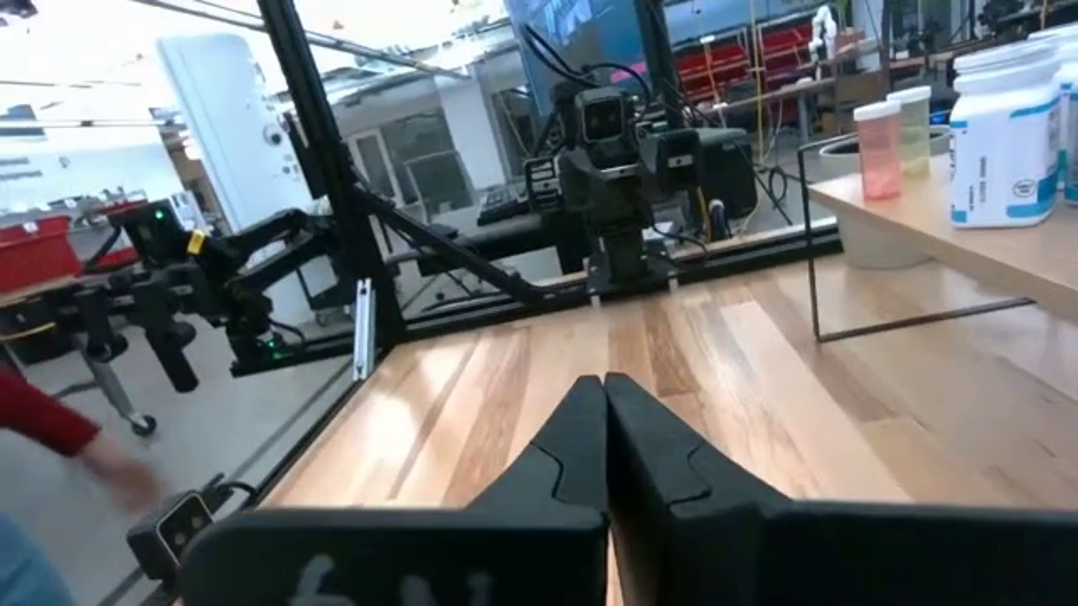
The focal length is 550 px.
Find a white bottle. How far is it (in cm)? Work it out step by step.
Pixel: (1004, 116)
Edges: (1004, 47), (1004, 226)
Apparent size = 226 - 47 = 179 px
Actual size ~ 8.3 cm
Depth = focal length * actual size / apparent size = 550 * 8.3 / 179 = 25.5 cm
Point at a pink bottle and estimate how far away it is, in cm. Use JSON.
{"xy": [878, 118], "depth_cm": 36.0}
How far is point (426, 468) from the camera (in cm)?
48.0
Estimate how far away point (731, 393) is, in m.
0.47
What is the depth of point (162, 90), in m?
4.41
